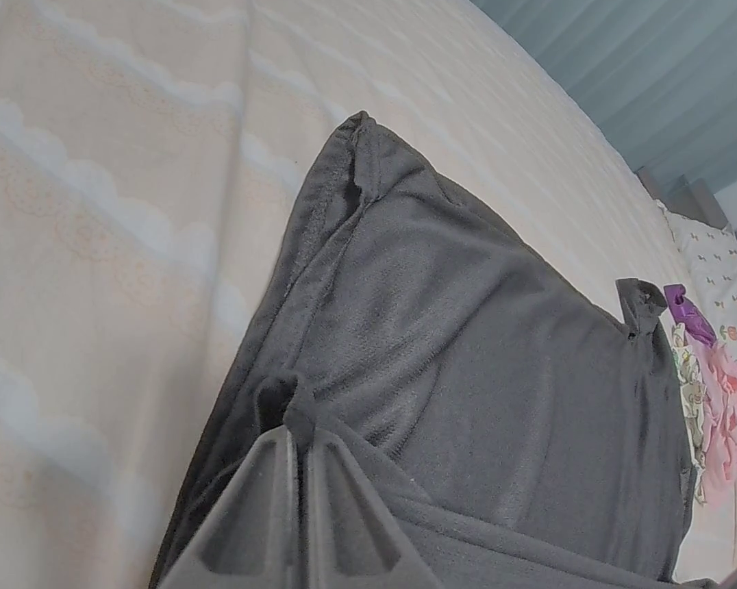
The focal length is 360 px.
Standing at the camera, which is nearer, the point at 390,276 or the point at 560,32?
the point at 390,276

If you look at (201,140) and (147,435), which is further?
(201,140)

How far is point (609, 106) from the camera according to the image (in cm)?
127.2

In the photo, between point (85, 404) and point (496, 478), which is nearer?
point (85, 404)

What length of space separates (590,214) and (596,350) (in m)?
0.271

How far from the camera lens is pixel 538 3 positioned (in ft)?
3.386

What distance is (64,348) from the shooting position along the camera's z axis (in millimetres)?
86

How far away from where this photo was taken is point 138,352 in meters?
0.100

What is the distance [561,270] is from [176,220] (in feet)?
1.068

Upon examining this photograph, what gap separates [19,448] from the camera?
6.9 cm

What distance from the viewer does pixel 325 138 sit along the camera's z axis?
194 millimetres

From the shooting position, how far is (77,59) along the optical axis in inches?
4.59

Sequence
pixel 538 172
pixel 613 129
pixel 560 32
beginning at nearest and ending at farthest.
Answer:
pixel 538 172
pixel 560 32
pixel 613 129

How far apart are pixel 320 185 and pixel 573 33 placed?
1.545 meters

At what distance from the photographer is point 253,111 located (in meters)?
0.171

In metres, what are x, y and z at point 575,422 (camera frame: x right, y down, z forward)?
(0.149, 0.092, 0.238)

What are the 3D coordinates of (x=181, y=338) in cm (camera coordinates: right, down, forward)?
(-6.2, 1.6, 10.9)

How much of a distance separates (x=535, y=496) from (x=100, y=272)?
243 mm

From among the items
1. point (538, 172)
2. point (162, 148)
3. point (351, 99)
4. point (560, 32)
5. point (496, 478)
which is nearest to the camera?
point (162, 148)

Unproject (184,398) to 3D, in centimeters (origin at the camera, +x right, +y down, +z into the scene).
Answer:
(-5.8, 3.5, 10.4)

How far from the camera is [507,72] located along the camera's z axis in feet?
1.901

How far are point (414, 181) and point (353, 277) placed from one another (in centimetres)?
8.2

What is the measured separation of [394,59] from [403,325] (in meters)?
0.279
